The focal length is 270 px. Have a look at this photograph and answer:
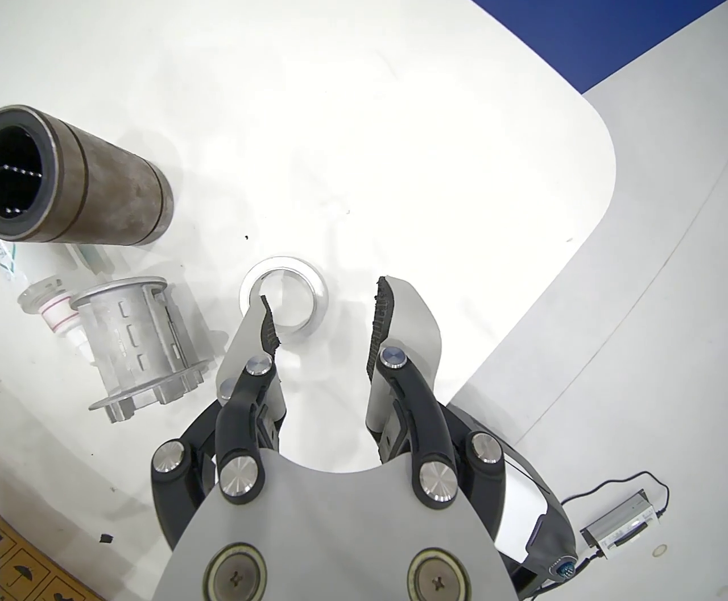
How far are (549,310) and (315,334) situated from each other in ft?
2.94

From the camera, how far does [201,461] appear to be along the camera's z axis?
0.236ft

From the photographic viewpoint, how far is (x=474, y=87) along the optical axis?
0.475ft

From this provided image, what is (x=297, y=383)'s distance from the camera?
6.74 inches

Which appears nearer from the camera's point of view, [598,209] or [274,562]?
[274,562]

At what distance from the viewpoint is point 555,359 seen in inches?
32.16

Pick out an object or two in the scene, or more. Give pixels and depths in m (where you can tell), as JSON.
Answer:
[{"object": "dark metal cylinder", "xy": [86, 182], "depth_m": 0.103}, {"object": "cable", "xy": [666, 492]}, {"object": "white tube", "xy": [54, 308], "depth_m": 0.137}, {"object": "slotted silver spool", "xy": [137, 348], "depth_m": 0.128}, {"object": "metal ring", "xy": [284, 299]}]

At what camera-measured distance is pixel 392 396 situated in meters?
0.08

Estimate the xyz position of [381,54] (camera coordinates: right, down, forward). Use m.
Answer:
(0.018, -0.131, 0.144)

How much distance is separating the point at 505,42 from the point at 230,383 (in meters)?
0.22

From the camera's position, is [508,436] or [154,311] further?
[508,436]

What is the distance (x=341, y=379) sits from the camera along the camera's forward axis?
17.0 centimetres

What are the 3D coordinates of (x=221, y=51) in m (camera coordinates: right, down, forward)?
(-0.072, -0.136, 0.146)

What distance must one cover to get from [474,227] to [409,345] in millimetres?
98

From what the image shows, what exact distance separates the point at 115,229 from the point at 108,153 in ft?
0.11

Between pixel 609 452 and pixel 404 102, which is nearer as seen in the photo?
pixel 404 102

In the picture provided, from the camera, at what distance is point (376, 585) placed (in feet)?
0.15

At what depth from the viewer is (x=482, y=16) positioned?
0.14 metres
